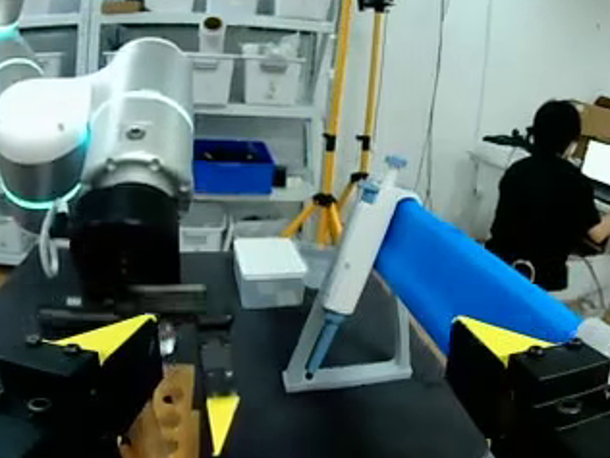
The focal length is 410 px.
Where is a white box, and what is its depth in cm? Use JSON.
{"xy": [271, 269], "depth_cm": 62.1}
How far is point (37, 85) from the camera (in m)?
0.323
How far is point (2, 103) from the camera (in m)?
0.294
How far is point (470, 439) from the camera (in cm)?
36.2
